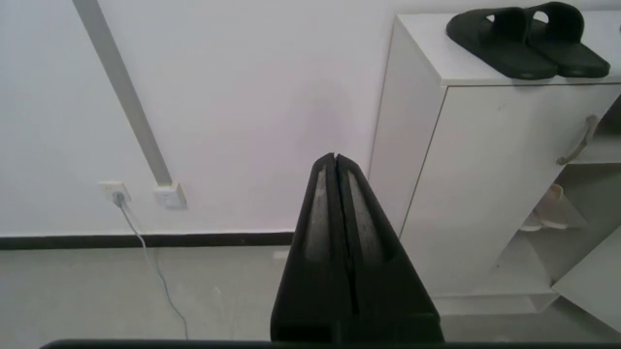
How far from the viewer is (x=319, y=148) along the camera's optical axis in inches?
34.85

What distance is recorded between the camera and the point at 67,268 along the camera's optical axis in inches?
44.52

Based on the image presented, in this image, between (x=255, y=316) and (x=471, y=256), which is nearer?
(x=471, y=256)

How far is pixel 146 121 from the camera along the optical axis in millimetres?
803

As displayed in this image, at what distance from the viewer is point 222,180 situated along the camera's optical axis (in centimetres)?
96.6

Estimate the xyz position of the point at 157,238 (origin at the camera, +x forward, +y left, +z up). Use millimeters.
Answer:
(1149, 545, -215)

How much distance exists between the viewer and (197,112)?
2.609 ft

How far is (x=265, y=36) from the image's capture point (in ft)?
2.208

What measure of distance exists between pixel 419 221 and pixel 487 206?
0.437 ft

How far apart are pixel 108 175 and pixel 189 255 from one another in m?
0.398

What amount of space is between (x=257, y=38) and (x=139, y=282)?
0.913 m

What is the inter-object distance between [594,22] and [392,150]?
1.383 feet

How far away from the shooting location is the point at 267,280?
3.615 feet

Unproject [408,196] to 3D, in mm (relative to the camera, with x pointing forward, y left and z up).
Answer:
(605, -190, -32)

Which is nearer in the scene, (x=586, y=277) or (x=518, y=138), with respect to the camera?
(x=518, y=138)

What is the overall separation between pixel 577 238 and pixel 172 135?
1117mm

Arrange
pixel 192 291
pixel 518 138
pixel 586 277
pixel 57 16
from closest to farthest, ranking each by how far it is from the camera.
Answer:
pixel 518 138 → pixel 57 16 → pixel 586 277 → pixel 192 291

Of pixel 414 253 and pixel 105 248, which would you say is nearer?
pixel 414 253

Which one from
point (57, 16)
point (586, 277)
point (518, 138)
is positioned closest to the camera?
point (518, 138)

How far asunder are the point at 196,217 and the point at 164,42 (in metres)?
0.594

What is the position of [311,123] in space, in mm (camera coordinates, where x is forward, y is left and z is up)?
(829, -8, 145)

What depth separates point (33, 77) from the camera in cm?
72.3

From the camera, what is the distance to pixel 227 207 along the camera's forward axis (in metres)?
1.054
